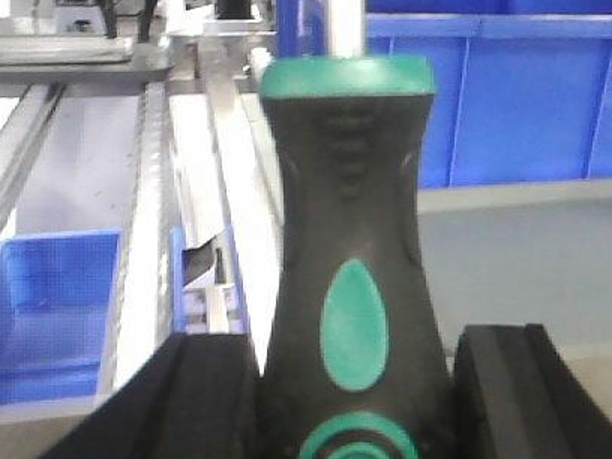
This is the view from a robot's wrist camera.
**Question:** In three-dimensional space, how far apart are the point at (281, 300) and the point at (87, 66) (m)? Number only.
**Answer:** 1.006

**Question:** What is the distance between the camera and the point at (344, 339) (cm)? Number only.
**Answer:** 10.3

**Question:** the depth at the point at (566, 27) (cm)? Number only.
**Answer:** 58.7

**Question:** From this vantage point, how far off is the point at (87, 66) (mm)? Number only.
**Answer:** 1040

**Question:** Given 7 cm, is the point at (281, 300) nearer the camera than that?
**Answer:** No

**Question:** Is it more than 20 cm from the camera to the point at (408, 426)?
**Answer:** No

